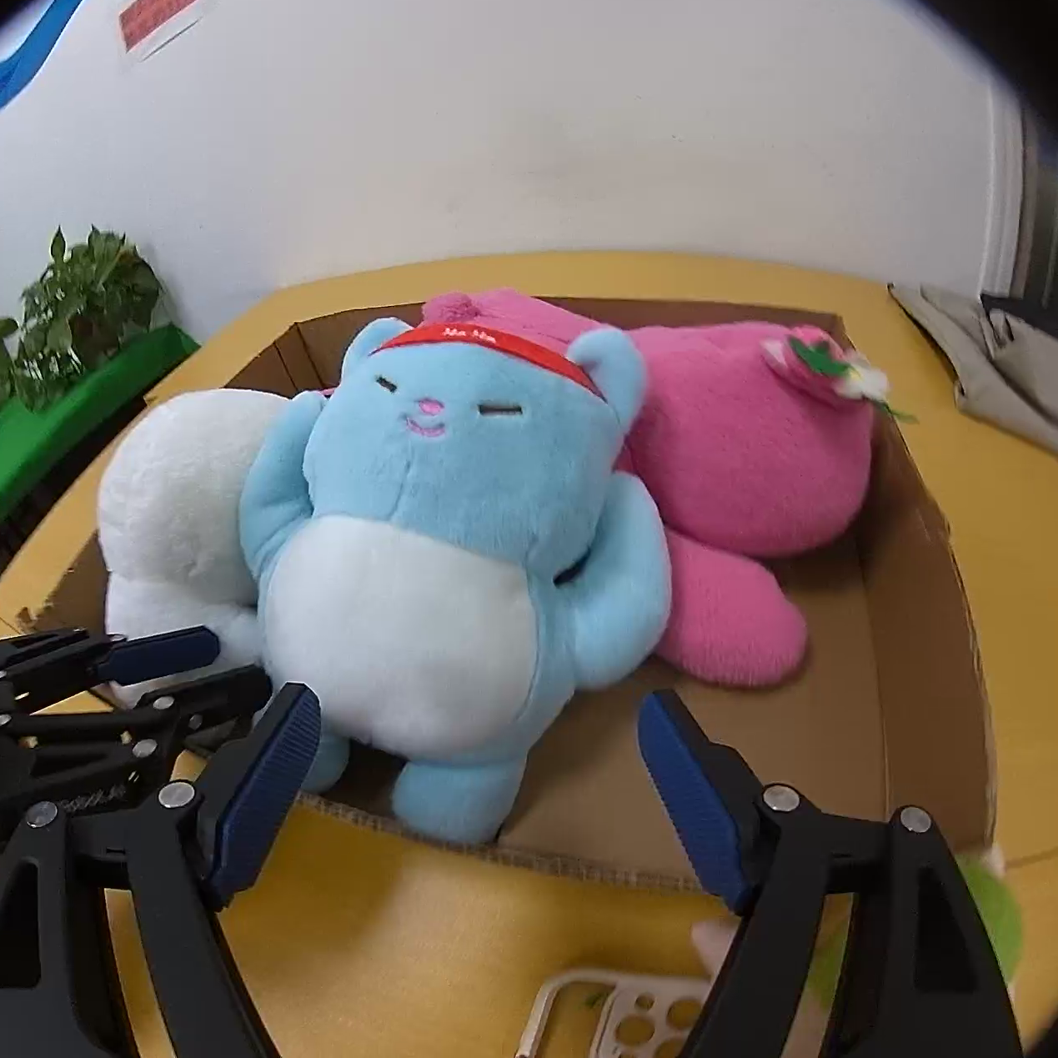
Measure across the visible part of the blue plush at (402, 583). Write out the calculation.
Actual size: about 15.9 cm
Edge pixels: (259, 602), (665, 551)
Size in the image = sqrt((665 - 259)^2 + (602 - 551)^2) = 409 px
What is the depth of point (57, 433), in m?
0.779
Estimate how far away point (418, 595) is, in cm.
15.8
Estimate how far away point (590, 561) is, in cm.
19.3
